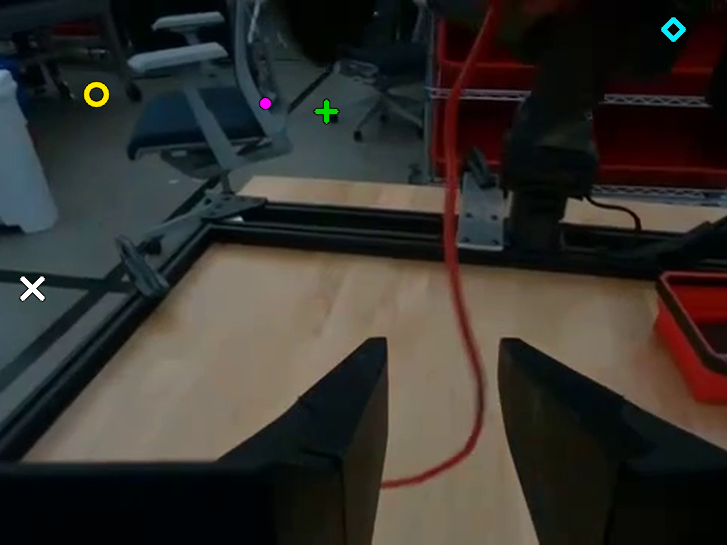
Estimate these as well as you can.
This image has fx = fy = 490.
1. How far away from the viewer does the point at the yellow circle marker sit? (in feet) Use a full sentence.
The camera is separated from the point at the yellow circle marker by 12.6 ft.
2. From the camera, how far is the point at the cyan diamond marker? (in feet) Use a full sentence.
Seen from the camera, the point at the cyan diamond marker lies at a depth of 0.4 ft.
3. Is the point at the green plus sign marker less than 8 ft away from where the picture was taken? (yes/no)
no
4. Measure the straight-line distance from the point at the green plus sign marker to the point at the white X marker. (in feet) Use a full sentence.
From the point at the green plus sign marker to the point at the white X marker it is 6.9 ft.
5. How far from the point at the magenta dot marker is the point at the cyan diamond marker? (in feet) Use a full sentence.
Between the point at the cyan diamond marker and the point at the magenta dot marker, the distance is 5.4 ft.
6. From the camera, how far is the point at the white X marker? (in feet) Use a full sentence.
The camera is separated from the point at the white X marker by 6.1 ft.
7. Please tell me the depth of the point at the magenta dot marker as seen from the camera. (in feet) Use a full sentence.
The z-distance from the camera to the point at the magenta dot marker is 5.4 ft.
